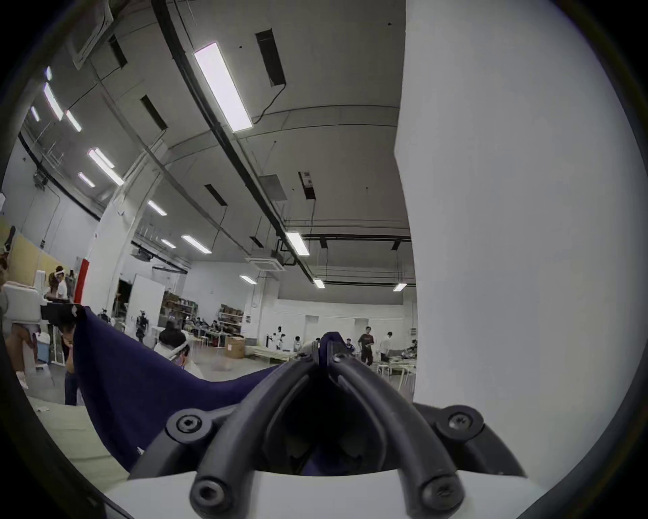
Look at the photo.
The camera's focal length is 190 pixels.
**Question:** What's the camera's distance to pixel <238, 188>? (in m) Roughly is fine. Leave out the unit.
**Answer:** 5.41

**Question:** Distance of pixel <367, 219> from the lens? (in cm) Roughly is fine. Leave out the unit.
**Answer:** 645

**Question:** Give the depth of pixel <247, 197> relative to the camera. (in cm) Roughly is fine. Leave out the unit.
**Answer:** 584

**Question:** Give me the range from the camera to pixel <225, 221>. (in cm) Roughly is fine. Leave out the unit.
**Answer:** 727

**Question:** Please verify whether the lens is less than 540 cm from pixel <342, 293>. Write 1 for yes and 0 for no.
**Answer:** 0

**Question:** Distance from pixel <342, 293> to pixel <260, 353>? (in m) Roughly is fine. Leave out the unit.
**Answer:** 4.62

